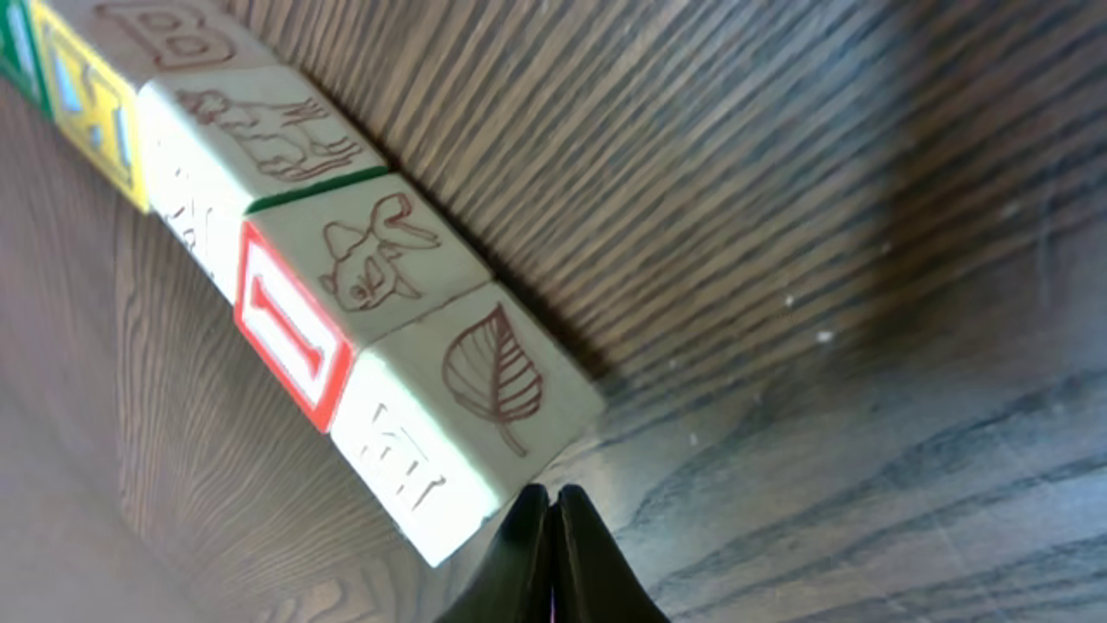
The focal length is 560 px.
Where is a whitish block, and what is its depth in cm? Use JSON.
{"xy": [251, 146], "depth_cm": 10.0}
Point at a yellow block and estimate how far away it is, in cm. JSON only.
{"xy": [90, 89], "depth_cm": 10.5}
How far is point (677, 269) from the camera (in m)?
0.09
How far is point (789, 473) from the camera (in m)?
0.10
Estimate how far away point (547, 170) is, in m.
0.10
